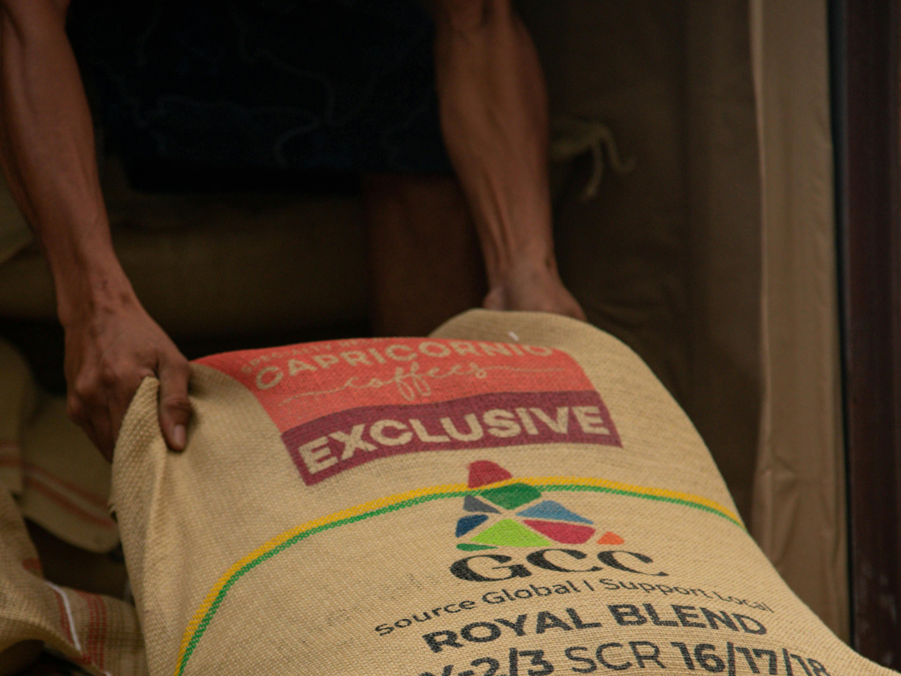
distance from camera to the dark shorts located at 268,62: 186.4 cm
